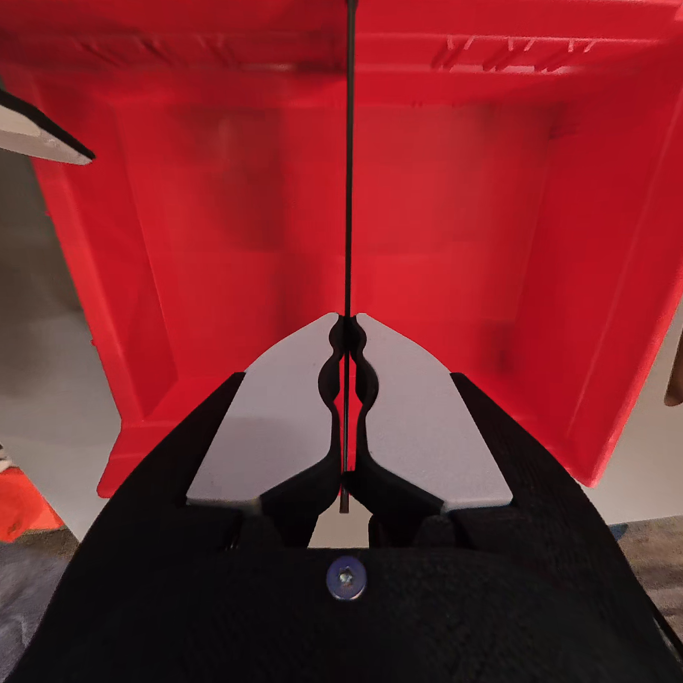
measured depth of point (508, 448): 0.073 metres
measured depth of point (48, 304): 0.255 metres
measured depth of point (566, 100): 0.186 metres
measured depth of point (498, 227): 0.227 metres
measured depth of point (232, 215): 0.225 metres
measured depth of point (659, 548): 1.499 metres
